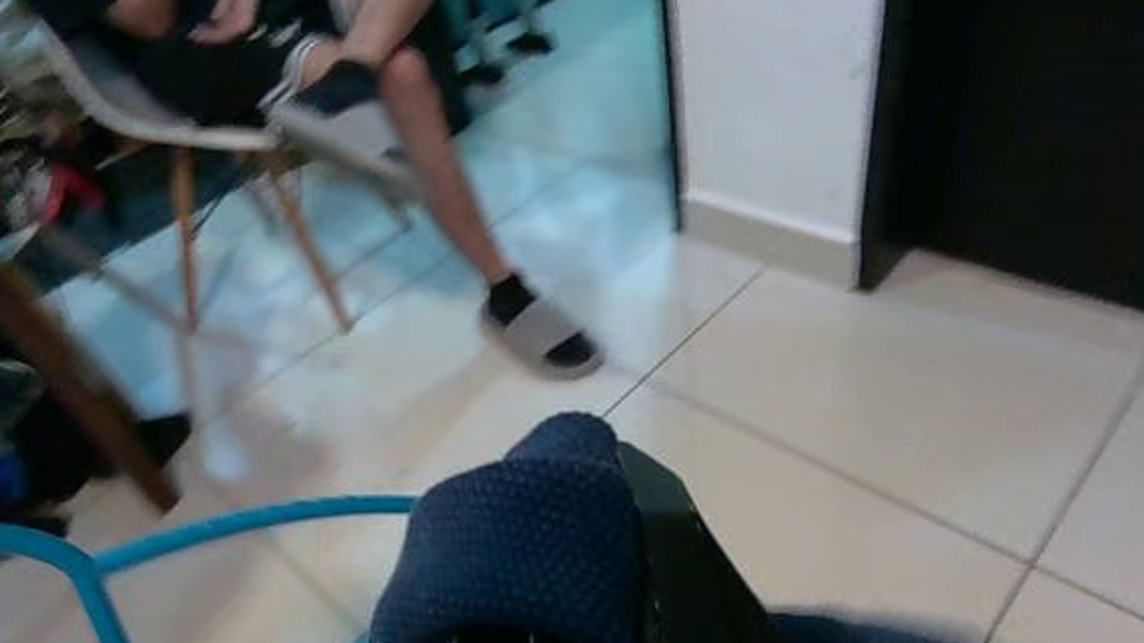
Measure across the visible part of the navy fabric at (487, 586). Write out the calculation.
Real span: about 2.8 cm
Edge pixels: (372, 625), (637, 538)
Span in pixels = sqrt((637 - 372)^2 + (625 - 538)^2) = 279 px
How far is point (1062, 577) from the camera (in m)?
0.870
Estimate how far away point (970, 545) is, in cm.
90.3
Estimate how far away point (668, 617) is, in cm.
7.0
